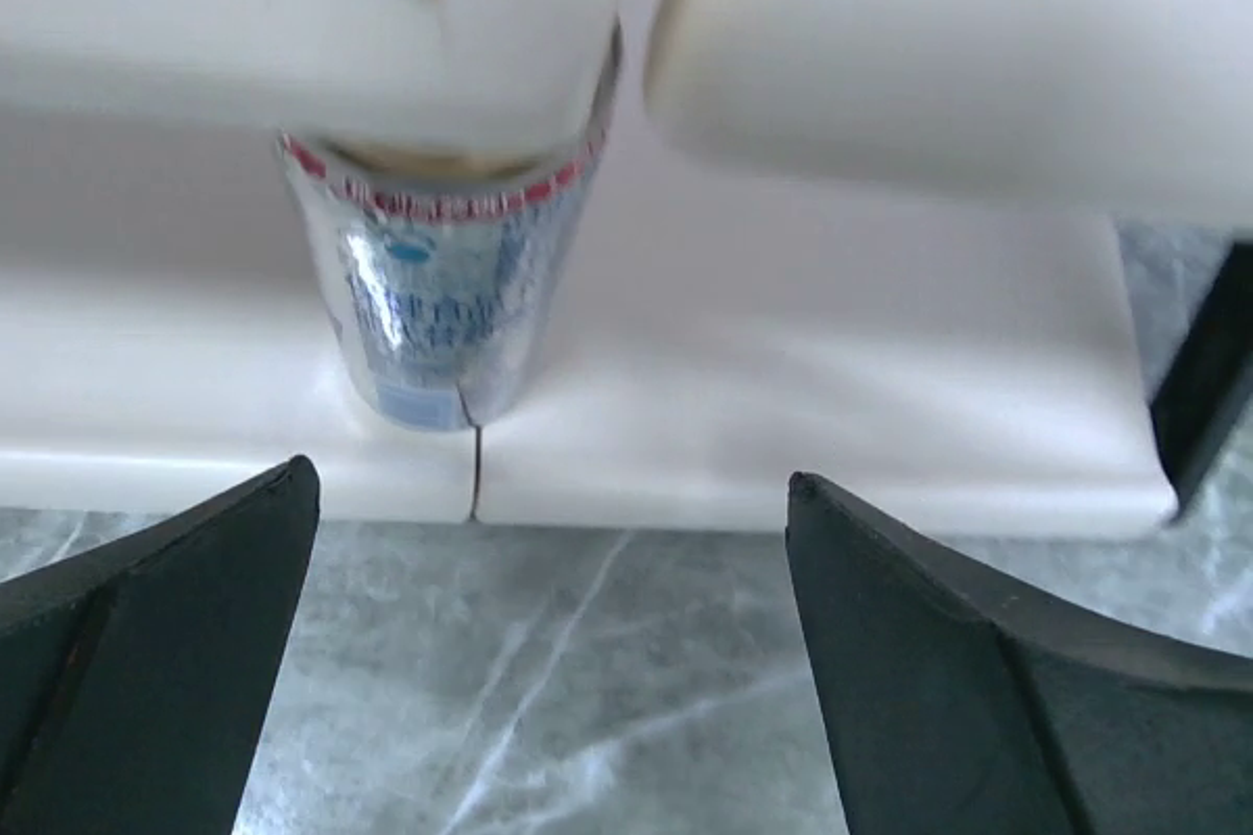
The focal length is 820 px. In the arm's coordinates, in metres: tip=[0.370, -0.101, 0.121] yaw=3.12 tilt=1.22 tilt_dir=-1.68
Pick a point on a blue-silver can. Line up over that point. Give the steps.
Blue-silver can: at (439, 270)
Where the gripper would land: (483, 557)
Error right in the image ~ -0.024 m
Error up in the image ~ 0.026 m
Image right, in the arm's axes = (cos(yaw), sin(yaw)) = (cos(3.12), sin(3.12)) = (-1.000, 0.022)
Image up, in the arm's axes = (-sin(yaw), cos(yaw)) = (-0.022, -1.000)
Move = error right * image right + error up * image up = -0.024 * (-1.000, 0.022) + 0.026 * (-0.022, -1.000) = (0.023, -0.027) m
Target = tip + move = (0.370, -0.101) + (0.023, -0.027) = (0.393, -0.128) m
Distance to move = sqrt(0.023**2 + (-0.027)**2) = 0.035 m
Already lined up (within 0.02 m)? 0.035 >= 0.02, so no
